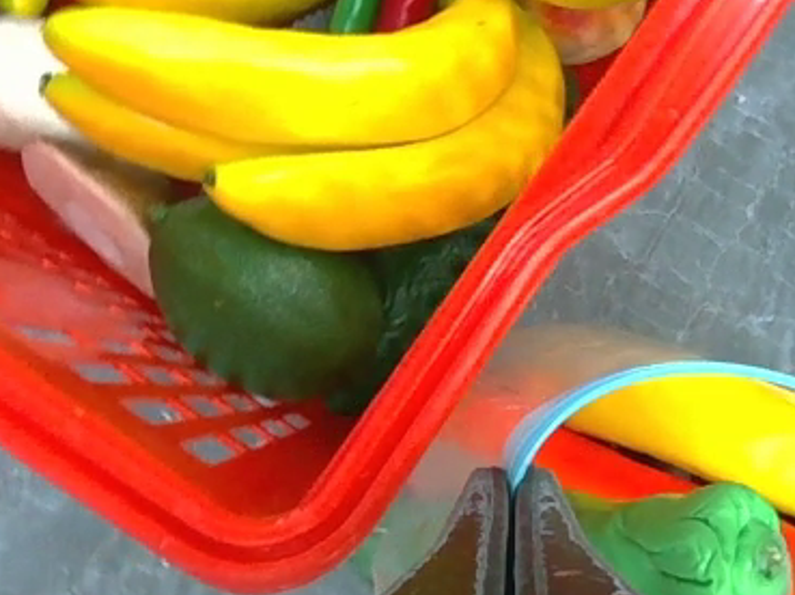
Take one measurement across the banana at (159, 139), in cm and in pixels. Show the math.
Real span ≈ 5.9 cm
Opposite edges: (45, 98), (225, 163)
Apparent span = √((225 − 45)² + (163 − 98)²) = 191 px
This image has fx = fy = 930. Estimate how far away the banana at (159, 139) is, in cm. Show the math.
Distance from the camera = focal length × real span / apparent span = 930 × 5.9 / 191 = 28.7 cm
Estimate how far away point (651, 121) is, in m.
0.180
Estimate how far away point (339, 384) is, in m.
0.335
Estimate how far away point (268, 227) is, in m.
0.292
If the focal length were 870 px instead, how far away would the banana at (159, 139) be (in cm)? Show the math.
Distance from the camera = focal length × real span / apparent span = 870 × 5.9 / 191 = 26.9 cm
